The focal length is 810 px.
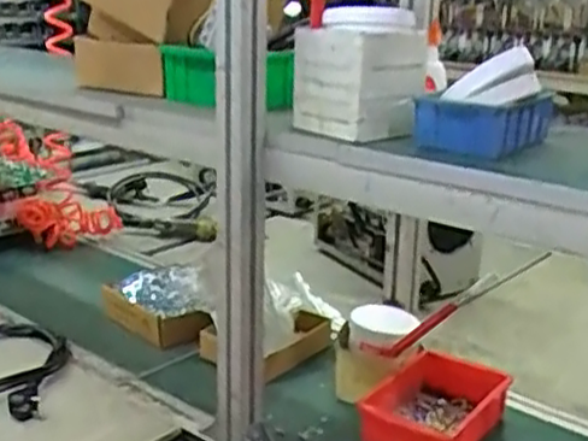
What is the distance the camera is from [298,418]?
43.54 inches

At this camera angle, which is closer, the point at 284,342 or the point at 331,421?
the point at 331,421

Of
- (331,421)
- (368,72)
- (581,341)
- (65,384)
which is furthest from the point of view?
(581,341)

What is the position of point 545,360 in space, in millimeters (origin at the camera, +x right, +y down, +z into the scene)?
(383, 214, 1243)

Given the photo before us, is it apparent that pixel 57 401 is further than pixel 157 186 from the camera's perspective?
No

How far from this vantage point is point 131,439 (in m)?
1.049

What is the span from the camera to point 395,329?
44.33 inches

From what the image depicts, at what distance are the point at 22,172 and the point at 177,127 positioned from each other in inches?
33.91

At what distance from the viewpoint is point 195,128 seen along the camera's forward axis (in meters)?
0.951

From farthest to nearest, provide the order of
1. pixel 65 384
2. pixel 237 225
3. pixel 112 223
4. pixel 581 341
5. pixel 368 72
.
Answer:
1. pixel 112 223
2. pixel 581 341
3. pixel 65 384
4. pixel 237 225
5. pixel 368 72

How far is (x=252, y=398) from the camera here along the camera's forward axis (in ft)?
3.292

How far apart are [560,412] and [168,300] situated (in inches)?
24.92

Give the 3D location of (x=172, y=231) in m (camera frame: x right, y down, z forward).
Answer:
(-0.270, 0.025, 1.813)

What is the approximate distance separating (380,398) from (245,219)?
30.7cm

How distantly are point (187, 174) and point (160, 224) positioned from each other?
28.4 centimetres

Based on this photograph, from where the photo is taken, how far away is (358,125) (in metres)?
0.826

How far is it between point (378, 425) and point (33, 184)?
3.657 feet

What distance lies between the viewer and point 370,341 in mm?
1133

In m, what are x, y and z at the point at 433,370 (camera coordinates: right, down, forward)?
(0.187, 0.201, 1.092)

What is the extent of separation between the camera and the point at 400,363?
1.110 meters

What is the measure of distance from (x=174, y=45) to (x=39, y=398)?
0.495 m

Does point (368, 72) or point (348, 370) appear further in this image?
point (348, 370)

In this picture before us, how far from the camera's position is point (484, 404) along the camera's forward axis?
102.6cm
